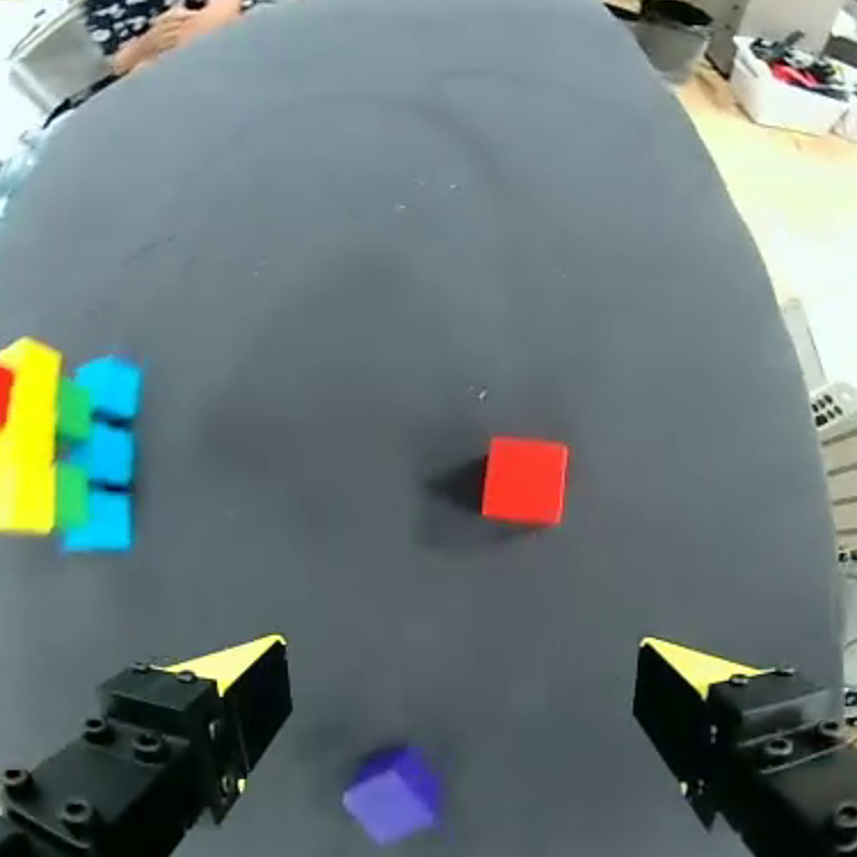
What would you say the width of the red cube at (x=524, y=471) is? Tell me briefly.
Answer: It's about 1.2 inches across.
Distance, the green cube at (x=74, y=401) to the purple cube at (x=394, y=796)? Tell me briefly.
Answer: It's about 10.0 inches.
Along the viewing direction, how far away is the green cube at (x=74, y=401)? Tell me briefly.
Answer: Around 7.8 inches.
